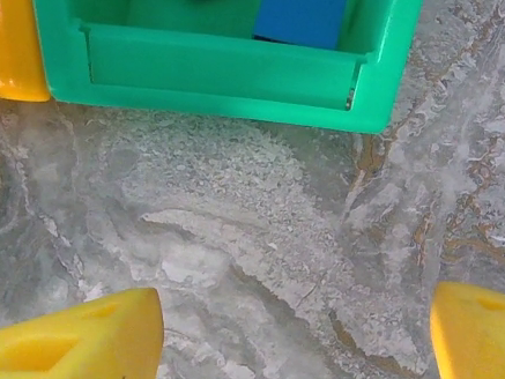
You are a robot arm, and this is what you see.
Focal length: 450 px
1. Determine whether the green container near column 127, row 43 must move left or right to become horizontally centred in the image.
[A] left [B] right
[B]
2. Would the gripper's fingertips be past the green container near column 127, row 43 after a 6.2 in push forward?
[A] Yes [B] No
[A]
